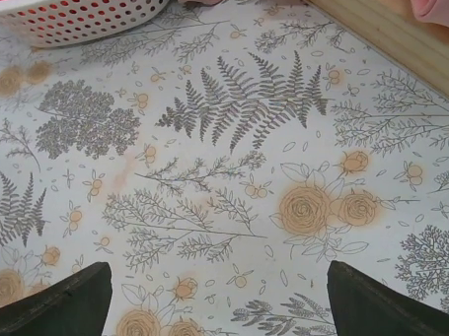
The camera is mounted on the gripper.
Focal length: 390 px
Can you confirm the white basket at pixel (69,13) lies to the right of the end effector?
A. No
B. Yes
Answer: A
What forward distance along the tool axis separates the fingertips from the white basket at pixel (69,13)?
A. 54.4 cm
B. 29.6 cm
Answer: B
